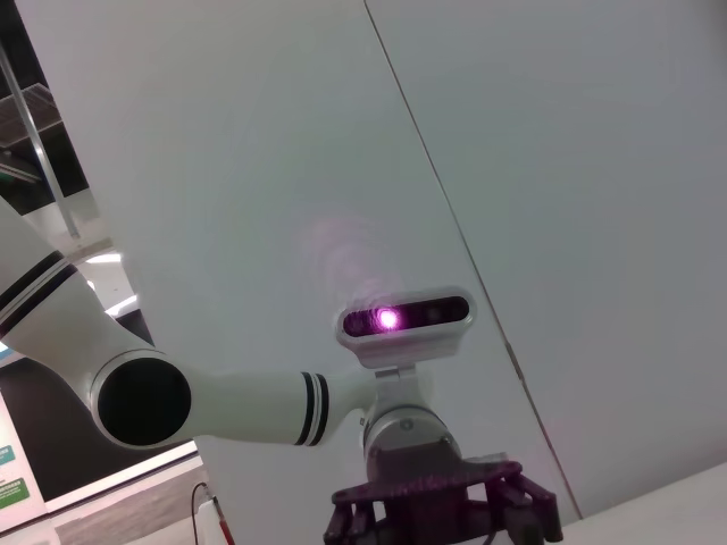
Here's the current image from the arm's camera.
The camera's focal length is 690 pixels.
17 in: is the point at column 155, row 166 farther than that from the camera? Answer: yes
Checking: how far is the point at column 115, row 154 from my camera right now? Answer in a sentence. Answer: Measured from the camera, the point at column 115, row 154 is 32.8 in away.
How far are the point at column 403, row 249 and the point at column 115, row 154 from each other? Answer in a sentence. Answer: Measured point to point, the point at column 403, row 249 and the point at column 115, row 154 are 14.4 in apart.
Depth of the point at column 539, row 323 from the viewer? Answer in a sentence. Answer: The point at column 539, row 323 has a depth from the camera of 32.6 in.
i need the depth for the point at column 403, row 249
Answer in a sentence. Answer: The photo places the point at column 403, row 249 at a depth of 32.6 in.
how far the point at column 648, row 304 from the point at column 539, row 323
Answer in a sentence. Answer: As the crow flies, the point at column 648, row 304 to the point at column 539, row 323 is 5.1 in.
